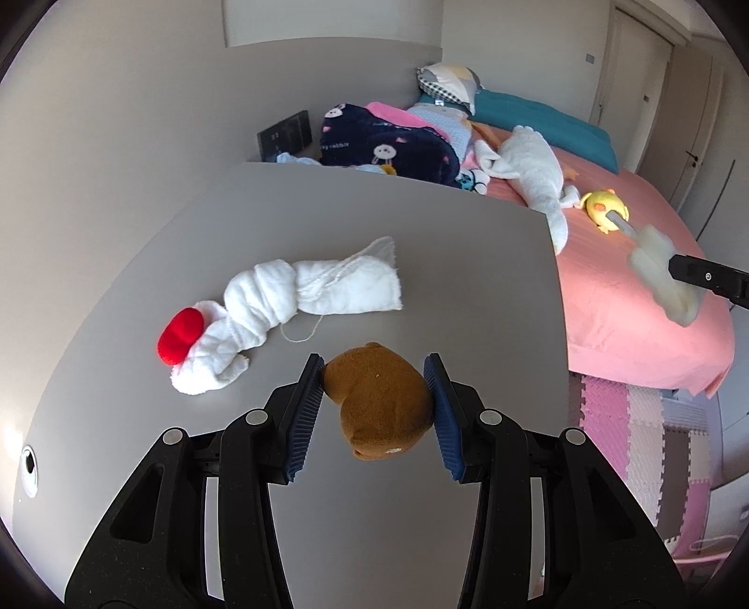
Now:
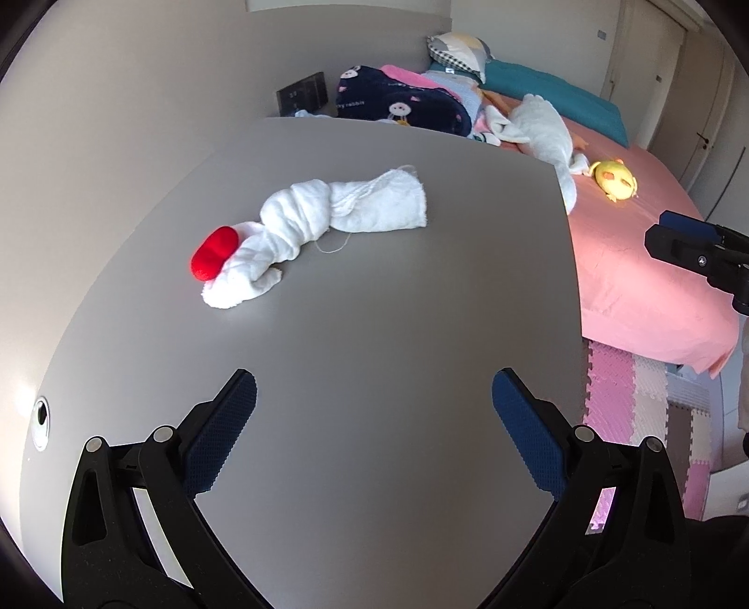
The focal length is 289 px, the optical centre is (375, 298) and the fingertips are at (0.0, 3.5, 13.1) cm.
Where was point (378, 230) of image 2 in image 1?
[350, 312]
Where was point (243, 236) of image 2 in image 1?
[208, 320]
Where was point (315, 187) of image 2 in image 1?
[278, 270]
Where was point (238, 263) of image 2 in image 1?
[203, 354]
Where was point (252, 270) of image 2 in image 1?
[215, 364]
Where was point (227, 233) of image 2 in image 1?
[191, 317]
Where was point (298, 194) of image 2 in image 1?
[261, 278]
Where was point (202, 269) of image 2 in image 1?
[168, 355]
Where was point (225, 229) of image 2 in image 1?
[190, 311]
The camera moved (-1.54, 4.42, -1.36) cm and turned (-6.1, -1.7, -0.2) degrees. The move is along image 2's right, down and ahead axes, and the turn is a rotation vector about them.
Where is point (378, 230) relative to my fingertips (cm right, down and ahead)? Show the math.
Match in image 1: (350, 312)
Lens distortion: small
Without the rotation = (350, 312) rotated by (6.1, 1.7, 0.2) degrees = (359, 281)
Shift in y = 281 − 230 = 51 px
Pixels from centre = 281 − 298 = -17 px
Depth = (focal length × move down − pixels from centre × move ahead) / shift = (289 × 4.42 − (-17) × (-1.36)) / 51 = (1277.38 − 23.12) / 51 = 1254.26 / 51 = 24.6 cm
Right of the camera = (x − centre x) × depth / focal length = (378 − 375) × 24.6 / 289 = 0.3 cm
Down from the camera = (y − centre y) × depth / focal length = (230 − 298) × 24.6 / 289 = -5.8 cm
From the fingertips = (right, down, depth) − fingertips = (0.3, -5.8, 24.6) − (0.0, 3.5, 13.1) = (0.3, -9.3, 11.5) cm
If I closed now, would that point be between the fingertips? no
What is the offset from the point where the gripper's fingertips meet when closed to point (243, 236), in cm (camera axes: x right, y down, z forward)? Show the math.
Match in image 1: (208, 320)
Lens distortion: too large to triangulate
Estimated depth ≈ 20.9 cm
Right of the camera ≈ -10.5 cm
Down from the camera ≈ -4.9 cm
From the fingertips = (right, down, depth) − fingertips = (-10.5, -4.9, 20.9) − (0.0, 3.5, 13.1) = (-10.5, -8.4, 7.8) cm
If I closed now, would that point be between the fingertips? no
